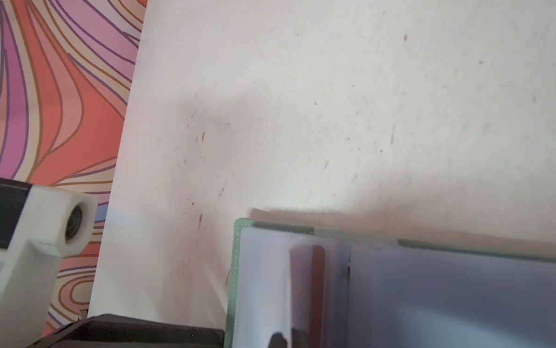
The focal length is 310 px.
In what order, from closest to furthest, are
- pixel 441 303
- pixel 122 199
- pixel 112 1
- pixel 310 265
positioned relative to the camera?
pixel 441 303 < pixel 310 265 < pixel 122 199 < pixel 112 1

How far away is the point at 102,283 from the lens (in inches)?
17.64

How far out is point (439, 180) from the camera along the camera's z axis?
0.336 feet

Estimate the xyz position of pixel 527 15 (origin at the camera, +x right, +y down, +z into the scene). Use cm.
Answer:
(7.4, -4.4, 8.9)

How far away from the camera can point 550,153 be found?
0.265ft

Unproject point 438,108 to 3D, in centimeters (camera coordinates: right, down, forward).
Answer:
(5.5, -2.1, 10.6)

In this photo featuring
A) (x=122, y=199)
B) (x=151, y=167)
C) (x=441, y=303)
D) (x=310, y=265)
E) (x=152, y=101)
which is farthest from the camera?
(x=122, y=199)

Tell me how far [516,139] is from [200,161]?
0.210m

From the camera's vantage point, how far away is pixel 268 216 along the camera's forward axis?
172 millimetres

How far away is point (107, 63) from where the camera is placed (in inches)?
20.32

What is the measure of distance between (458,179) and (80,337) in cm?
20.0

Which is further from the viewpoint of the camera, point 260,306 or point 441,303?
point 260,306

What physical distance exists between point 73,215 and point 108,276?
0.978ft

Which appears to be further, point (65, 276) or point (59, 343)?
point (65, 276)

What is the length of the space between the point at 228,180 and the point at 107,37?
1.444 feet

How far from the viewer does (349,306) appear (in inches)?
4.34

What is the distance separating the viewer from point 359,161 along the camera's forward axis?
0.424ft

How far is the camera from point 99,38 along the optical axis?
0.505 m

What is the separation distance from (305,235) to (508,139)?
0.078 metres

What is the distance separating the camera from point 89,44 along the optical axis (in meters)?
0.498

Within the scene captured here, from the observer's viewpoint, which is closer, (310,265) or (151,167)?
(310,265)

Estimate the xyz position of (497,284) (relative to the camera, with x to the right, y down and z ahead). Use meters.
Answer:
(0.056, 0.026, 0.078)

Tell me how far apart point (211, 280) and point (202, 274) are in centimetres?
1.5
